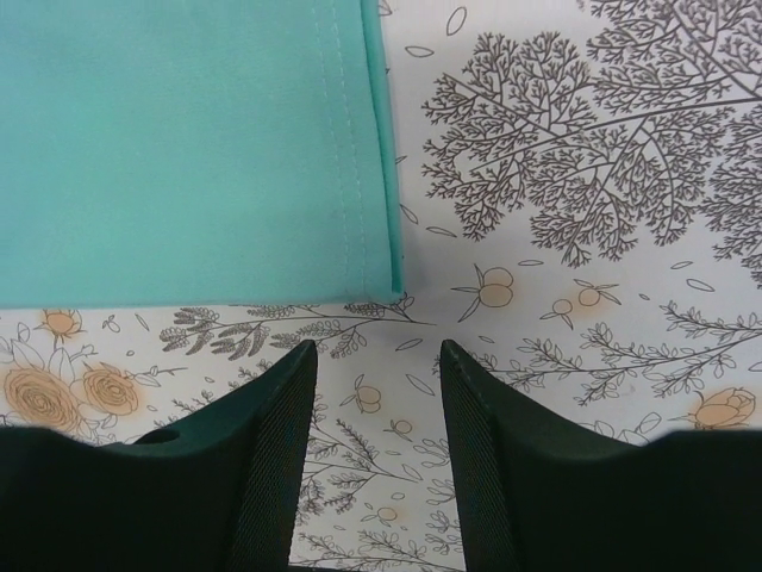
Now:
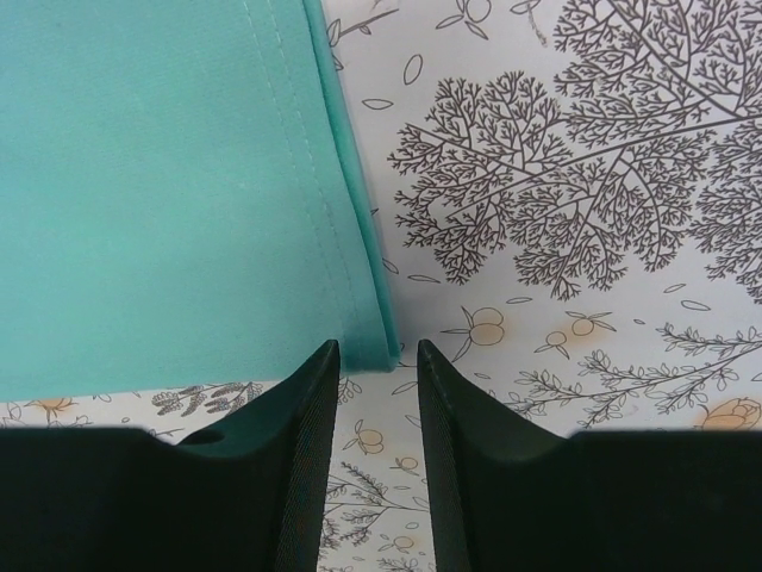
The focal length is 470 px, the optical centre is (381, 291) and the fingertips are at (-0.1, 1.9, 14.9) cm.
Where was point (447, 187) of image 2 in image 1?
[474, 141]
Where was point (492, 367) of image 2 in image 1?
[497, 331]
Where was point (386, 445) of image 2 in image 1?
[383, 404]
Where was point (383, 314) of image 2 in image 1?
[393, 253]
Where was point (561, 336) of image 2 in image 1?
[567, 305]
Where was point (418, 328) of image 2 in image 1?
[429, 282]
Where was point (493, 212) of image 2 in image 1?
[515, 170]
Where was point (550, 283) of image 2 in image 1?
[562, 247]
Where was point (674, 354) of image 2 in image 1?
[675, 334]
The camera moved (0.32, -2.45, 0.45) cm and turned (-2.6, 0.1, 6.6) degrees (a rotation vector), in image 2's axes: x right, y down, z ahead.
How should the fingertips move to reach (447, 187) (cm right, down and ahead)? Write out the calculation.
In image 1: (474, 141)
Lens distortion: small
Without the rotation = (474, 141) rotated by (2.6, -0.1, -6.6) degrees = (455, 107)
Shift in y = 107 − 187 = -80 px
Pixels from centre = 107 − 291 = -184 px
Depth = (focal length × move down − pixels from centre × move ahead) / shift = (470 × (-2.45) − (-184) × 0.45) / (-80) = (-1151.5 − (-82.8)) / (-80) = -1068.7 / (-80) = 13.4 cm
Right of the camera = (x − centre x) × depth / focal length = (447 − 381) × 13.4 / 470 = 1.9 cm
Down from the camera = (y − centre y) × depth / focal length = (187 − 291) × 13.4 / 470 = -3.0 cm
Offset = (right, down, depth) − fingertips = (1.9, -3.0, 13.4) − (-0.1, 1.9, 14.9) = (2.0, -4.9, -1.5) cm
Between the fingers? no
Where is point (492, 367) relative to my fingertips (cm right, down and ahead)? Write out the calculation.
In image 1: (497, 331)
Lens distortion: small
Without the rotation = (497, 331) rotated by (2.6, -0.1, -6.6) degrees = (498, 296)
Shift in y = 296 − 367 = -71 px
Pixels from centre = 296 − 291 = 5 px
Depth = (focal length × move down − pixels from centre × move ahead) / shift = (470 × (-2.45) − 5 × 0.45) / (-71) = (-1151.5 − 2.25) / (-71) = -1153.75 / (-71) = 16.2 cm
Right of the camera = (x − centre x) × depth / focal length = (492 − 381) × 16.2 / 470 = 3.8 cm
Down from the camera = (y − centre y) × depth / focal length = (367 − 291) × 16.2 / 470 = 2.6 cm
Offset = (right, down, depth) − fingertips = (3.8, 2.6, 16.2) − (-0.1, 1.9, 14.9) = (3.9, 0.7, 1.3) cm
Between the fingers? maybe
